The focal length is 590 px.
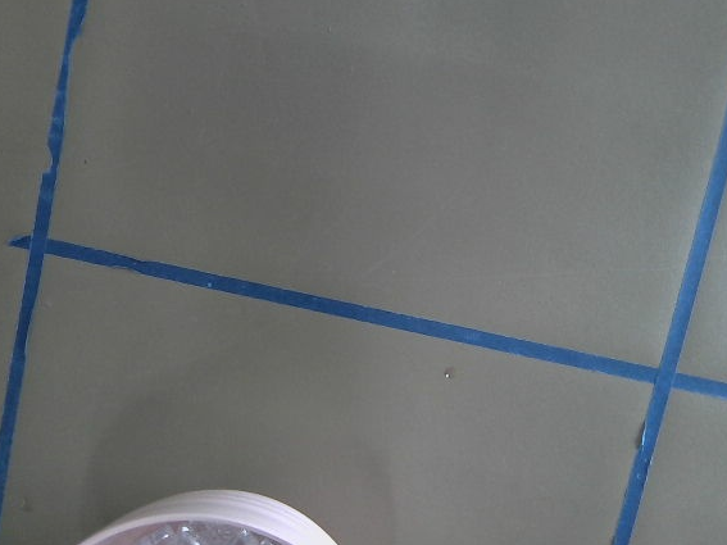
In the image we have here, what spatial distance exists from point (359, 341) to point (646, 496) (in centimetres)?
20.5

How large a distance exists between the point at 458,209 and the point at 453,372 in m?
0.102

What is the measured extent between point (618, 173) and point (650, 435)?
0.164m

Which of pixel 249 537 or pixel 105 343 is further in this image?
pixel 105 343

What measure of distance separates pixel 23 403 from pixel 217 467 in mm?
134

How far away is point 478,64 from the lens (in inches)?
14.01

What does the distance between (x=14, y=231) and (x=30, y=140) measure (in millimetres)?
59

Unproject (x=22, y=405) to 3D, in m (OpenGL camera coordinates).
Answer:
(-0.223, -0.087, -0.386)

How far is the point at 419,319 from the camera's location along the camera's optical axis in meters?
0.372

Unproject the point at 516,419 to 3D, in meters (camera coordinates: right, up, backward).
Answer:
(0.096, -0.093, -0.377)

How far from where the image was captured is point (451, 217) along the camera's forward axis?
0.366 meters

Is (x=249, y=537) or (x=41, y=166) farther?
(x=41, y=166)

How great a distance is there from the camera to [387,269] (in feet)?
1.213

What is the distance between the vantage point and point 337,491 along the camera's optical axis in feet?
1.262

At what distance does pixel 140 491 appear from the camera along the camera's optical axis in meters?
0.389

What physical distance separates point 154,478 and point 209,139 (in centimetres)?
22.3

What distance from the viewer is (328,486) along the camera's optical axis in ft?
1.262

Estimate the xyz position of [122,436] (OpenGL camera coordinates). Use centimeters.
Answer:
(-15.7, -10.7, -38.6)

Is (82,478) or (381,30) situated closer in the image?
(381,30)

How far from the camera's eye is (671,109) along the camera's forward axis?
35.5 cm

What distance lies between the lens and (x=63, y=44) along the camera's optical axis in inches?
14.25
